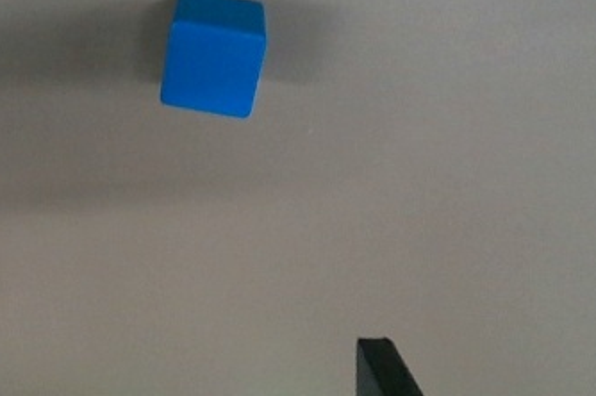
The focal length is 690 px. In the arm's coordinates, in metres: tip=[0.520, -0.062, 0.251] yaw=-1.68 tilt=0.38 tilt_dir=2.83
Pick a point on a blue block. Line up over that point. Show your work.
Blue block: pixel (216, 47)
Where the gripper would land: (207, 15)
Offset right in the picture ~ 0.005 m
Offset up in the picture ~ -0.012 m
Picture right, in the arm's axes = (cos(yaw), sin(yaw)) = (cos(-1.68), sin(-1.68)) = (-0.109, -0.994)
Picture up, in the arm's axes = (-sin(yaw), cos(yaw)) = (0.994, -0.109)
Move = offset right * picture right + offset up * picture up = 0.005 * (-0.109, -0.994) + (-0.012) * (0.994, -0.109) = (-0.012, -0.004) m
Goal = tip + move = (0.520, -0.062) + (-0.012, -0.004) = (0.508, -0.066) m
Distance to move = sqrt((-0.012)**2 + (-0.004)**2) = 0.013 m
Already lined up (within 0.02 m)? 0.013 < 0.02, so yes
